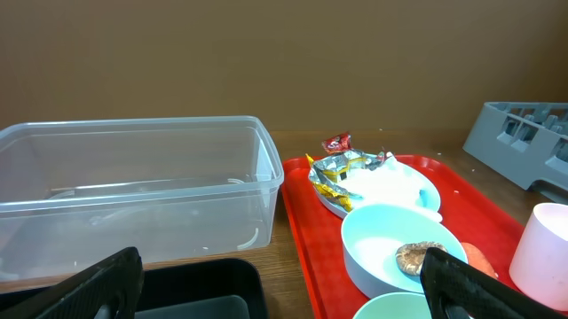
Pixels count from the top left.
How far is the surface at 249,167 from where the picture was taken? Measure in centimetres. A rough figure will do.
Somewhere near 45cm.
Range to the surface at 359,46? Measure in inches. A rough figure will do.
It's roughly 23in from the lens.
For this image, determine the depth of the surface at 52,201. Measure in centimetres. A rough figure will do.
23cm from the camera.
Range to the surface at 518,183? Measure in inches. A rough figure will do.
It's roughly 19in from the lens.
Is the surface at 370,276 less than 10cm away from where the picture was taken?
No
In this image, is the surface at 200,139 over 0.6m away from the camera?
No
